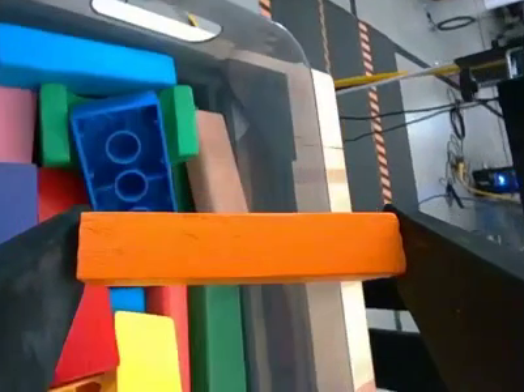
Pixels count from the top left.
Prompt: Estimate the actual length of the orange bar near (239, 247). Tell me briefly.
Response: 7.3 cm.

Prompt: Would you mind estimating how wide the orange bar near (239, 247) is? Tell me briefly.
Response: Close to 1.5 cm.

